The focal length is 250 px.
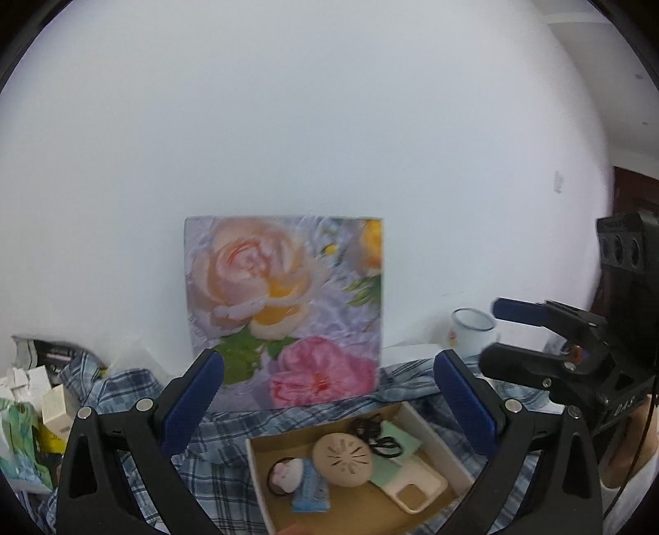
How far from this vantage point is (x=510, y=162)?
520mm

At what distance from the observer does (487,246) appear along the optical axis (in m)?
0.571

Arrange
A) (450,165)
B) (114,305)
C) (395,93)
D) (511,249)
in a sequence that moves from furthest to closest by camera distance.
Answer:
(511,249), (450,165), (395,93), (114,305)

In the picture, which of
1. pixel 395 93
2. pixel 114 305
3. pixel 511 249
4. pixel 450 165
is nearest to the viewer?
pixel 114 305

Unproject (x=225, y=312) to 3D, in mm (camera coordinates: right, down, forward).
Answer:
(-144, 49, 327)

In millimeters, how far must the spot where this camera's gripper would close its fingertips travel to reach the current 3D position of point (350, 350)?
268

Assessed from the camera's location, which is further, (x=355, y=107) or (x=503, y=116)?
(x=503, y=116)

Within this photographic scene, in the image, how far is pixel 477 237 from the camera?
0.548 metres

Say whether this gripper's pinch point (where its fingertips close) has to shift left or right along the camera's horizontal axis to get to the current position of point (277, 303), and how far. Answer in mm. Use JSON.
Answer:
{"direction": "left", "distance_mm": 72}

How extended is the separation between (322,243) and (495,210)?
500 mm

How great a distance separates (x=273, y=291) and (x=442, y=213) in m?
0.379

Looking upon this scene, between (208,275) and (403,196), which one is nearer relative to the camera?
(208,275)

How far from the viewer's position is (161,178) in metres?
0.290

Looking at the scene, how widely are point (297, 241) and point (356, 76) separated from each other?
31.1cm

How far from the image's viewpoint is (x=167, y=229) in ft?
1.044

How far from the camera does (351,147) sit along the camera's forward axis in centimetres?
37.8

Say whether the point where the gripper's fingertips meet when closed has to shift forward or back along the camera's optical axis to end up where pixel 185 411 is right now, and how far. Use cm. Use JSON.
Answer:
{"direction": "back", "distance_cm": 6.3}

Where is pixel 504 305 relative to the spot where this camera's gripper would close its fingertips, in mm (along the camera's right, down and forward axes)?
(152, -11, 51)

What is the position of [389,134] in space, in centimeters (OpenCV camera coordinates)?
(10.6, -25.4, 39.1)

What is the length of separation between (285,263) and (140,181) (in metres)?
0.261

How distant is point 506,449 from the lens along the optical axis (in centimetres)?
4.4

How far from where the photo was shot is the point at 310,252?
0.356 meters

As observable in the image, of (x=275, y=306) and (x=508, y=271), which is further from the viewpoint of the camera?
(x=508, y=271)

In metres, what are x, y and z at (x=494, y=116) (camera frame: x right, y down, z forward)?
(0.428, -0.420, 0.457)

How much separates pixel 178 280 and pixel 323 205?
261 mm

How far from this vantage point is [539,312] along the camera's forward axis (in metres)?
0.155

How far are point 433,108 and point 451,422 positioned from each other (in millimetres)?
583
